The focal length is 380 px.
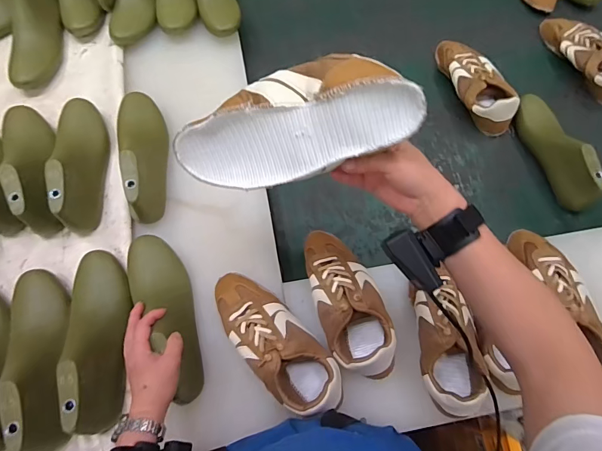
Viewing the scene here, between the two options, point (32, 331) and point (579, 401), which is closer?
point (579, 401)

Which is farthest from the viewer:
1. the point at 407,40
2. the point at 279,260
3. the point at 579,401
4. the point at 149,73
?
the point at 407,40

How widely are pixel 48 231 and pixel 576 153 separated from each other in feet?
2.991

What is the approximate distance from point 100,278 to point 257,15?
0.670 meters

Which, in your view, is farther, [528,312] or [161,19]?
[161,19]

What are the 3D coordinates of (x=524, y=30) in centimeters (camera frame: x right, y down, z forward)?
(52.6, -45.8, 90.4)

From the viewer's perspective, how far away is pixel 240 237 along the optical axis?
65.4 cm

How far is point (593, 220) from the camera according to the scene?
735 millimetres

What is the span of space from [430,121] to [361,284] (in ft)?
1.302

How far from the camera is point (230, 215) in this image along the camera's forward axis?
2.190ft

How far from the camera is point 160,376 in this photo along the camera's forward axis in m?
0.467

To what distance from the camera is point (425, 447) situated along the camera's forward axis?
3.225 feet

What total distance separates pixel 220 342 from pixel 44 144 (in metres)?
0.469

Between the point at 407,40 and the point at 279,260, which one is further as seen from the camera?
the point at 407,40

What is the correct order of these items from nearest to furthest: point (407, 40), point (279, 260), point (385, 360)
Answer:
point (385, 360)
point (279, 260)
point (407, 40)

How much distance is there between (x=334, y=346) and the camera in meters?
0.540

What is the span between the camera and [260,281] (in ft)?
2.048

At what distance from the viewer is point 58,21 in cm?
79.4

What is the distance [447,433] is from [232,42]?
3.314 feet

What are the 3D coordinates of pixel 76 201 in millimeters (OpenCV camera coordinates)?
(-359, -39, 614)

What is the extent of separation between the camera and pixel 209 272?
2.040ft

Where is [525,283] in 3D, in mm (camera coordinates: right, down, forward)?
(210, 54, 359)

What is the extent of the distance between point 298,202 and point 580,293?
1.536 ft
